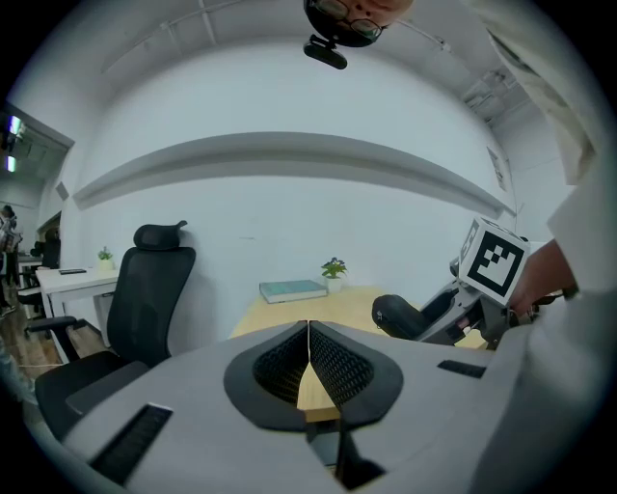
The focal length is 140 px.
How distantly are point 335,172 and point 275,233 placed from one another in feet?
1.582

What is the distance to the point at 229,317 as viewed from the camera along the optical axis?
2.304 feet

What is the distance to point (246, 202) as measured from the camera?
0.714m

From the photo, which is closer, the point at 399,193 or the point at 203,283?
the point at 203,283

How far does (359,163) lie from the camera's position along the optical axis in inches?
30.48

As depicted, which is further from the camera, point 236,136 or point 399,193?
point 399,193

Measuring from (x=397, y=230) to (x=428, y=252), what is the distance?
310 millimetres

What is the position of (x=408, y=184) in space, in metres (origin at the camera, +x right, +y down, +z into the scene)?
(0.662, -0.416, 0.811)

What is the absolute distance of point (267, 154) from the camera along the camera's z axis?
723mm

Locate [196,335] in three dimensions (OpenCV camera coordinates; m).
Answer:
(-0.682, 0.535, 0.677)

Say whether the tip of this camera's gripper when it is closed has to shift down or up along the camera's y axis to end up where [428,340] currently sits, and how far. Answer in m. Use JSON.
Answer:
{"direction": "down", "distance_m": 0.058}

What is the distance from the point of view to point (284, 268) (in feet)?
2.398

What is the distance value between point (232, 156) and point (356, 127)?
2.278ft

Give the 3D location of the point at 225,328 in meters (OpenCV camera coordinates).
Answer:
(-0.471, 0.460, 0.699)

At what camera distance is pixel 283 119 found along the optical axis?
57.3cm

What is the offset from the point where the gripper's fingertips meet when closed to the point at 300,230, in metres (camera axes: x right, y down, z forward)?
(-0.049, -0.143, 0.629)

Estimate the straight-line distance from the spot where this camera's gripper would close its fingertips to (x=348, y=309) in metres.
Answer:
0.402

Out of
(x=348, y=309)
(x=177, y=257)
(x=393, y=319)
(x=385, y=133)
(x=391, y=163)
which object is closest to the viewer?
(x=393, y=319)

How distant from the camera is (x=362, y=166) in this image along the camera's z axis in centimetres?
77.6

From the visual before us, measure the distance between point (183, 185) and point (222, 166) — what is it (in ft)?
0.891

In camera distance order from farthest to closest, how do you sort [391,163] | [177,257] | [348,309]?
[391,163], [177,257], [348,309]

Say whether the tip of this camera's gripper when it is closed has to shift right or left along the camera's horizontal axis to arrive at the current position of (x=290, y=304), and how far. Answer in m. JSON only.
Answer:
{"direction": "left", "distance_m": 0.070}

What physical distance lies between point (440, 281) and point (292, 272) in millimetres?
1062

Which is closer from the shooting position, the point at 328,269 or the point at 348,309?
the point at 348,309

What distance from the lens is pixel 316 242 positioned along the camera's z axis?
747 mm

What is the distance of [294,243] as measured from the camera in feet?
2.415

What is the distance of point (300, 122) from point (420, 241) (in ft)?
3.262
